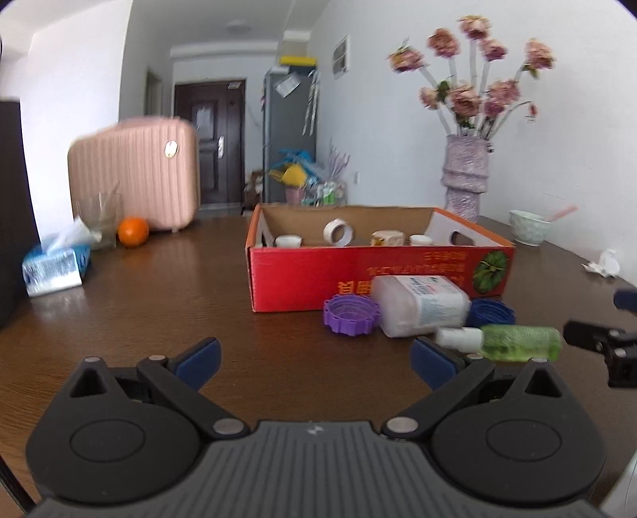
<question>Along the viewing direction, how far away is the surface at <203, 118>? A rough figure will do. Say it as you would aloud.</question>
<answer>Four hundred four centimetres.</answer>
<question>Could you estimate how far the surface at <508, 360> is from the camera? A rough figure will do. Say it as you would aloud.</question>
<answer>Twenty-two centimetres.</answer>
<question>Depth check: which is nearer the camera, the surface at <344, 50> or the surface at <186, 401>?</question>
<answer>The surface at <186, 401>.</answer>
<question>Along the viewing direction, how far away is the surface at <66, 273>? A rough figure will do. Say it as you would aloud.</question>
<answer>Thirty-one centimetres.</answer>
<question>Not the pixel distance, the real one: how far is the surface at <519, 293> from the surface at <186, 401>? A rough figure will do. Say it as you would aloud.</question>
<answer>Forty-three centimetres.</answer>
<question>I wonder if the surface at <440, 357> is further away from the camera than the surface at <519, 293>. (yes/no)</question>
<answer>No.</answer>
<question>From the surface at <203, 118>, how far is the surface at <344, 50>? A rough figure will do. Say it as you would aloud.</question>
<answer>Two hundred ninety-nine centimetres.</answer>
